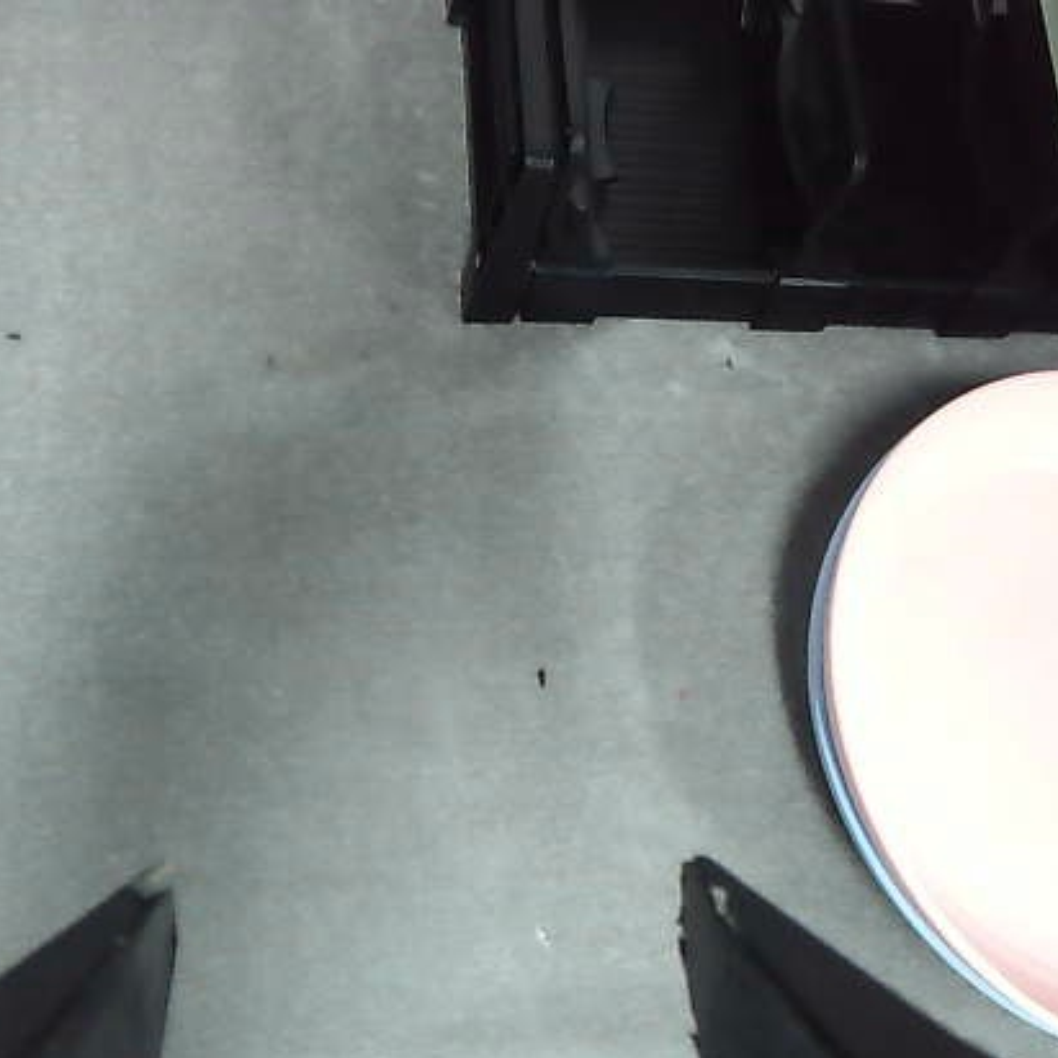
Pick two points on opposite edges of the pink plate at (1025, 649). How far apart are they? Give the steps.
Actual span ≈ 18.7 cm
Opposite edges: (1024, 377), (1024, 1012)
Apparent span = 1012 − 377 = 635 px
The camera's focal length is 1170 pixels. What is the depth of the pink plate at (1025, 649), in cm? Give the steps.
Distance = focal length × actual span ÷ apparent span = 1170 × 18.7 ÷ 635 = 34.5 cm
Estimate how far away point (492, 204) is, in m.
0.319
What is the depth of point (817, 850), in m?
0.338
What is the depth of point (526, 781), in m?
0.329
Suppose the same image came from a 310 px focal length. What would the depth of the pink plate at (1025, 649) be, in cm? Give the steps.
Distance = focal length × actual span ÷ apparent span = 310 × 18.7 ÷ 635 = 9.1 cm
